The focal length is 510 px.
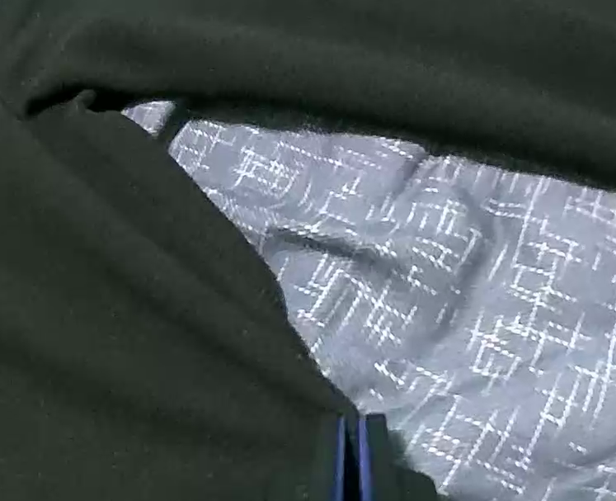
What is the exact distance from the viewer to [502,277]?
0.143m

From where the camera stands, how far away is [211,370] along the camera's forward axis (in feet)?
0.460

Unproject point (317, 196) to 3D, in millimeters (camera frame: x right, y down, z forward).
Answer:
(3, -18, 170)

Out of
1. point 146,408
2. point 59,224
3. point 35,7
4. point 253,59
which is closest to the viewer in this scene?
point 146,408

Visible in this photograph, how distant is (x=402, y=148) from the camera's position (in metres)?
0.173

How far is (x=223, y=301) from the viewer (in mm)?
149

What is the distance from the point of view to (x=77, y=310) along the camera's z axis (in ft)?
0.499

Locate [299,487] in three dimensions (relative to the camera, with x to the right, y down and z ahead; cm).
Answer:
(-0.2, 4.5, 8.9)

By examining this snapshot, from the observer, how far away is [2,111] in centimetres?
19.8

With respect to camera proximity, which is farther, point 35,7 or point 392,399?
point 35,7

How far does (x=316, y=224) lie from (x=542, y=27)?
0.393 ft

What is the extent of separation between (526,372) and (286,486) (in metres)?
0.076

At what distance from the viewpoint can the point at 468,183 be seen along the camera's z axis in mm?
161

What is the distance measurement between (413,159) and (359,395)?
0.083 metres

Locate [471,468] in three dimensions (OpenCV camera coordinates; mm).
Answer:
(42, 56, 118)

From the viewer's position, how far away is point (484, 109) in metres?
0.165

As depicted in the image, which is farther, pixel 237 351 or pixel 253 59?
pixel 253 59

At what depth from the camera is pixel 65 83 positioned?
0.209 metres

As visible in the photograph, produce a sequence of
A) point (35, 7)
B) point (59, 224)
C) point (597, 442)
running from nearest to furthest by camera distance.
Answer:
1. point (597, 442)
2. point (59, 224)
3. point (35, 7)

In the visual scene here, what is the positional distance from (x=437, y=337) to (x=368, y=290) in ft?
0.082

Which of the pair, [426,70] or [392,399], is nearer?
[392,399]

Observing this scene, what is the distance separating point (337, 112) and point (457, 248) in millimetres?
68

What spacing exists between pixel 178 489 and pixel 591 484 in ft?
0.370
